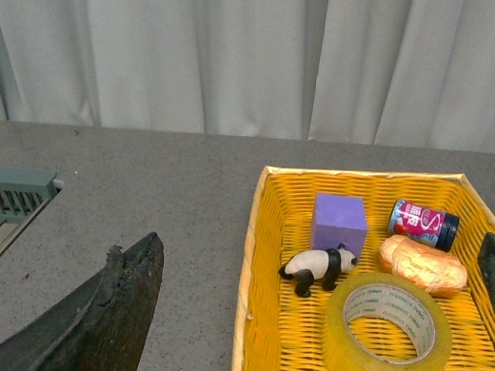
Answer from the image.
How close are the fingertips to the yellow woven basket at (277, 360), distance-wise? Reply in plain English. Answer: Around 295 millimeters, I'd say.
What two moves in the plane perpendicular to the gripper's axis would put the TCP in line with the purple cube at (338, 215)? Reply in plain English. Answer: It's 56 millimeters to the right and 195 millimeters down in the gripper's frame.
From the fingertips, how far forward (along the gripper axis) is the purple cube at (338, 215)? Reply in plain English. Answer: Roughly 282 millimeters ahead of the tips.
